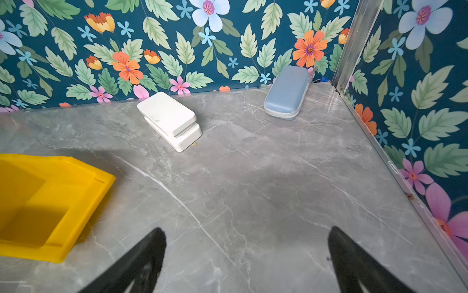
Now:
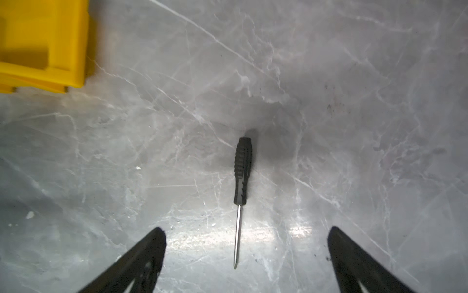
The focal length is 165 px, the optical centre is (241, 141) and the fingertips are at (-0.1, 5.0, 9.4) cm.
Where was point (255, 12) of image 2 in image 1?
[234, 206]
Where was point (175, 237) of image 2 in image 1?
out of view
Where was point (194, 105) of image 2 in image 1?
out of view
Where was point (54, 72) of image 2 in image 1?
[46, 249]
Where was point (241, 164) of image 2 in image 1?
out of view
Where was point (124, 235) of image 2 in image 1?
out of view
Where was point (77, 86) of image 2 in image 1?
[58, 262]
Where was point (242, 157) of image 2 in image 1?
out of view
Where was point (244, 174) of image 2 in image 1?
out of view
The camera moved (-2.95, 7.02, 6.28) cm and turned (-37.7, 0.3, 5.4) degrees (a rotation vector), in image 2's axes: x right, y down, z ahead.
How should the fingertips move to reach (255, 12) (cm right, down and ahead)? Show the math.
Match in image 1: (234, 206)
Lens distortion: small, but non-square pixels can throw off triangulation
Depth by eye ≈ 21.1 cm
Right of the camera ≈ 1.7 cm
Down from the camera ≈ -15.5 cm
Offset = (right, down, depth) - fingertips = (1.7, -15.5, 21.1) - (-0.1, 5.0, 9.4) = (1.8, -20.5, 11.7) cm
Between the fingers? no
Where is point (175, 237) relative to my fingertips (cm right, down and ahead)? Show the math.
Match in image 1: out of view, so can't triangulate
Depth by eye ≈ 20.7 cm
Right of the camera ≈ -8.3 cm
Down from the camera ≈ 11.3 cm
Offset = (right, down, depth) - fingertips = (-8.3, 11.3, 20.7) - (-0.1, 5.0, 9.4) = (-8.2, 6.3, 11.3) cm
Between the fingers? no
